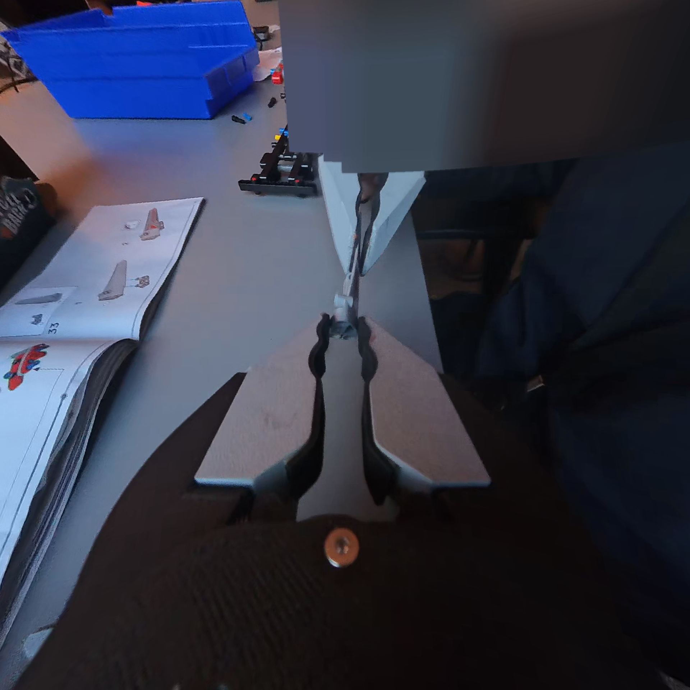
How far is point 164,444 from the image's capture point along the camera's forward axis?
7.2 centimetres

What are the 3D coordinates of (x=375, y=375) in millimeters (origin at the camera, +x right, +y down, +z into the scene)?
(10, 10, 94)

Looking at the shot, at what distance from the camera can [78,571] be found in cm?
14.3

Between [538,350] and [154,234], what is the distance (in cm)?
37.3

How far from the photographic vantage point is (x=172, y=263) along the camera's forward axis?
266 millimetres

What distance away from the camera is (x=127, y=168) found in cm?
38.1

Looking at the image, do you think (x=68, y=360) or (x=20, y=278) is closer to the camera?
(x=68, y=360)

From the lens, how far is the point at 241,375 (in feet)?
0.31

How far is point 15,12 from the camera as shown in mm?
2065

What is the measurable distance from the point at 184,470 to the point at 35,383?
0.18 metres

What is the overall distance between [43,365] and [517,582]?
0.25 m

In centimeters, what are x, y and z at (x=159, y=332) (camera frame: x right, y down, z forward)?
(-14.4, -1.0, 22.5)

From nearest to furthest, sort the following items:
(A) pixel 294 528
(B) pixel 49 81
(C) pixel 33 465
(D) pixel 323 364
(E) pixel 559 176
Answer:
1. (A) pixel 294 528
2. (D) pixel 323 364
3. (C) pixel 33 465
4. (E) pixel 559 176
5. (B) pixel 49 81

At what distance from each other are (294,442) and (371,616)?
37 millimetres

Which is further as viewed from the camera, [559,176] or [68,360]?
[559,176]

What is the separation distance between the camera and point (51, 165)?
0.40m

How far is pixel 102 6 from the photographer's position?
2.36 metres

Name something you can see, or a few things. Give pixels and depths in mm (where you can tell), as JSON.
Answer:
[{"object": "blue bin", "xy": [142, 59], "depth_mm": 401}, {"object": "panel", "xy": [349, 287], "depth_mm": 152}, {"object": "open instruction booklet", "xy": [93, 284], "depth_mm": 254}, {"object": "grey table", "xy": [231, 239], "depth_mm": 285}, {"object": "partly built black assembly", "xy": [281, 175]}]
